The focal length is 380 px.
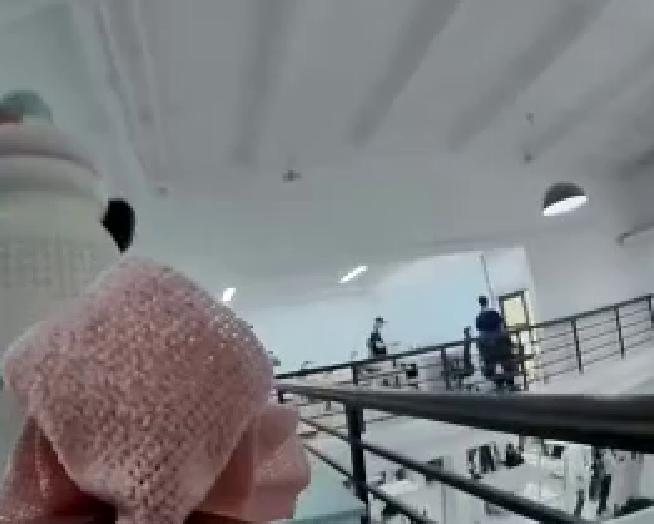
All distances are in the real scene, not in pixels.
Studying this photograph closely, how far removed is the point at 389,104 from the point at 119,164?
9.910ft

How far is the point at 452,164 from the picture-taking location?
5.562 metres

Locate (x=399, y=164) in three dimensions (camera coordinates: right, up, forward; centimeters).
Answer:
(97.0, 126.0, 531.0)

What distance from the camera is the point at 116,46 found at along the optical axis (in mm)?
2193

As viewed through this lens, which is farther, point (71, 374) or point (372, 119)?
point (372, 119)

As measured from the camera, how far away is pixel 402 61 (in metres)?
3.814

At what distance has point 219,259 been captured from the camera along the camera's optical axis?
449.9 centimetres

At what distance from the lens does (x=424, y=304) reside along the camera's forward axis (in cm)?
581.5

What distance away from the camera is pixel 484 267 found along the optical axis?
621.0 cm

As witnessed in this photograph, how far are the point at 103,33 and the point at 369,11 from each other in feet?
6.885

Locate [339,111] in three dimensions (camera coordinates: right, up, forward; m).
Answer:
(0.196, 1.616, 4.281)

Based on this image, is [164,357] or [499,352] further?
[499,352]

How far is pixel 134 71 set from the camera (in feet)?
8.204

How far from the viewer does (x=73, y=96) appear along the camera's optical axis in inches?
100.43

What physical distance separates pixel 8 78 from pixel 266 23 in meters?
2.024

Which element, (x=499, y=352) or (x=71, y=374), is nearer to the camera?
(x=71, y=374)

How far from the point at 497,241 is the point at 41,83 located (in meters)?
5.709
